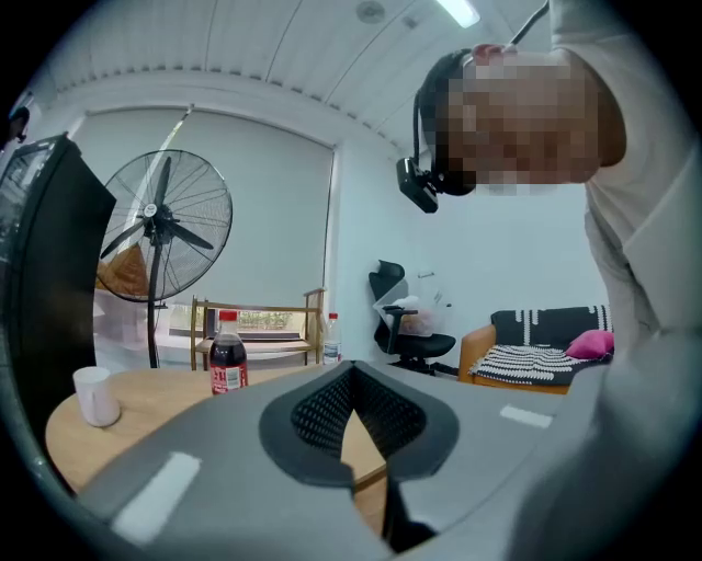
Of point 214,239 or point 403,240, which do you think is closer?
point 214,239

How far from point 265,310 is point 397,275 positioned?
123.7cm

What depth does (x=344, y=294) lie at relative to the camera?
1365 mm

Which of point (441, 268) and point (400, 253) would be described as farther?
point (400, 253)

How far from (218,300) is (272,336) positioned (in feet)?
1.66

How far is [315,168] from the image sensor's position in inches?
61.14

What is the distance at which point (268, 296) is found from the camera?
1.23 m

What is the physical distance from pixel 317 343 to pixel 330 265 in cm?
70.8

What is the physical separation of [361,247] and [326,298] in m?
0.57

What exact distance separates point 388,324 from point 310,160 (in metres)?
1.82

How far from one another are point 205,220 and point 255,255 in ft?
1.92

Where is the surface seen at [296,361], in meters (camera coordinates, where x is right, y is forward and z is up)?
(-0.383, 1.045, -0.557)

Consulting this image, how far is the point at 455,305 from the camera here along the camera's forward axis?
1.48m

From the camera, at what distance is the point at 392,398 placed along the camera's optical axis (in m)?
0.07

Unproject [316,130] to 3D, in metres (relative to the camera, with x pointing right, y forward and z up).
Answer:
(-0.404, 1.469, 1.694)

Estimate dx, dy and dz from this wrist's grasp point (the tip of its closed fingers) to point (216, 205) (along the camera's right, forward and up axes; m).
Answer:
(-0.682, 0.536, 0.428)

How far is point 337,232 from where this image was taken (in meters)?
1.41

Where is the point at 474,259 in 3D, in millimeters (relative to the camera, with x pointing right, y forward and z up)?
(1174, 1378, 207)

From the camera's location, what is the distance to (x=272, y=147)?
130.1cm

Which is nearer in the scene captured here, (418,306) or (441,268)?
(418,306)

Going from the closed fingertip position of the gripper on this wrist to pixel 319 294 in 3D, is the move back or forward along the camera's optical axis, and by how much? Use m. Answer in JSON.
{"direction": "forward", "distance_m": 0.876}

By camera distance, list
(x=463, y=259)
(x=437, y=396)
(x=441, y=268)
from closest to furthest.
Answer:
(x=437, y=396)
(x=463, y=259)
(x=441, y=268)

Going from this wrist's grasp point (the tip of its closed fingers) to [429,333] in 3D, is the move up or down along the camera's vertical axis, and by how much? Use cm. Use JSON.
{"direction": "down", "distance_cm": 32.4}

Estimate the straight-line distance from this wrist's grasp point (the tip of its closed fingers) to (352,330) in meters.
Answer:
1.32

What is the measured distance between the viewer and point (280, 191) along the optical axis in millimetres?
1336

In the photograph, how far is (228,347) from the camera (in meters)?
0.21

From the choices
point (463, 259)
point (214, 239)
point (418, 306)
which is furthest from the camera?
point (463, 259)
